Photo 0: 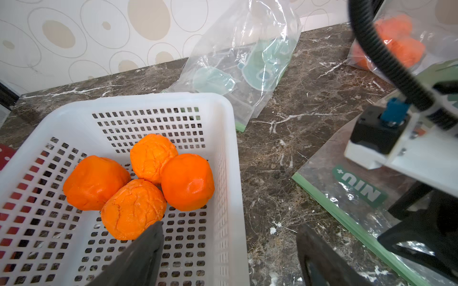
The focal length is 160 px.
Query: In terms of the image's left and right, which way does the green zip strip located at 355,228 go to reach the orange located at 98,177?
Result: left
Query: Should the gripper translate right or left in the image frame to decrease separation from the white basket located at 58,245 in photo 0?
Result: left
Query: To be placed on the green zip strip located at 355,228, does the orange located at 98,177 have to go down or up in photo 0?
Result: down
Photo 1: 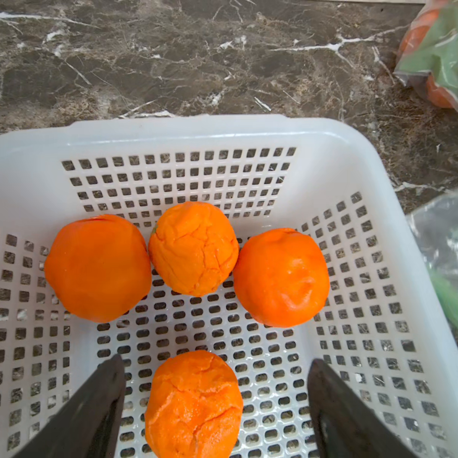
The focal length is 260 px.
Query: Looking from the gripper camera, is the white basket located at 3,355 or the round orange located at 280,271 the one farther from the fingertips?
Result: the white basket
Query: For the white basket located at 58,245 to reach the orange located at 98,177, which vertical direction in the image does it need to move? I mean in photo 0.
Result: up
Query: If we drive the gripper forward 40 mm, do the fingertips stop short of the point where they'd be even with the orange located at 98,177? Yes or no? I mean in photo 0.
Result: yes
